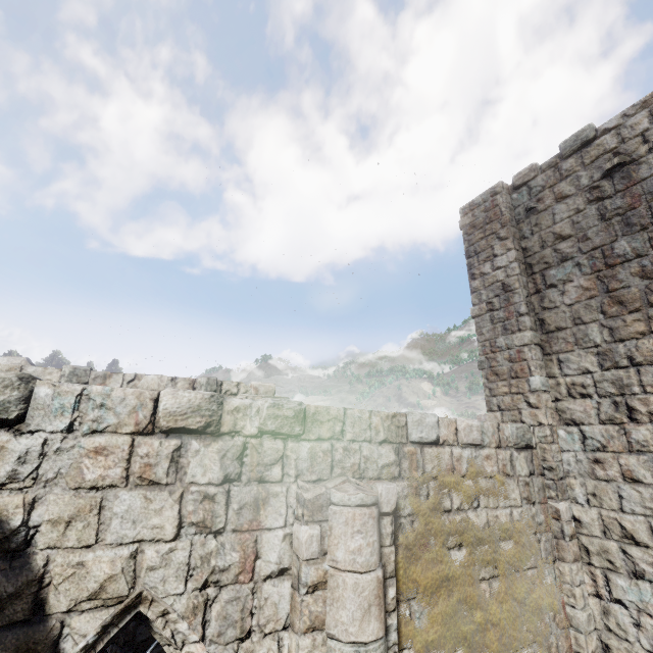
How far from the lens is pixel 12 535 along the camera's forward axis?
265cm

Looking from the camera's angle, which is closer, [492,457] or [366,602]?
[366,602]

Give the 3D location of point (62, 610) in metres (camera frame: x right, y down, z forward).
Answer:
(-2.16, 2.33, 2.67)

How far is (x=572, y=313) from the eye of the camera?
6684 mm

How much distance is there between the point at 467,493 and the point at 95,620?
4870mm

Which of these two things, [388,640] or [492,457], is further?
[492,457]

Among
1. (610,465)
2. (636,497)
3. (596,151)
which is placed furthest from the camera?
(596,151)

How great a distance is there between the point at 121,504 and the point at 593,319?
8036mm

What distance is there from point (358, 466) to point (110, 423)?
9.66 ft

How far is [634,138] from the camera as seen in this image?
6.28 meters

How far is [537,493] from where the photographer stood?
6.12 meters

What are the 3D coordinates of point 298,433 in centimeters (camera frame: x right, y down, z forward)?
(-35, 132, 403)

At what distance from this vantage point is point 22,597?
259 centimetres

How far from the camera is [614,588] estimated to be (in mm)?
5445

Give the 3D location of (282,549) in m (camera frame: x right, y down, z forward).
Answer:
(-0.49, 2.47, 3.62)

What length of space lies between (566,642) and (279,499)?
5.91 metres

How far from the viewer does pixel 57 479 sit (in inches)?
113

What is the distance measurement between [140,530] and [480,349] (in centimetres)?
757

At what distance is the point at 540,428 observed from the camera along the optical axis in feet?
21.5

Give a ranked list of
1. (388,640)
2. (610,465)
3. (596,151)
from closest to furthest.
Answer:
(388,640) → (610,465) → (596,151)

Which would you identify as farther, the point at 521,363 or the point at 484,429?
the point at 521,363

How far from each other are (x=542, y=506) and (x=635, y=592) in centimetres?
155

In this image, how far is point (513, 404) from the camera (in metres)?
7.11
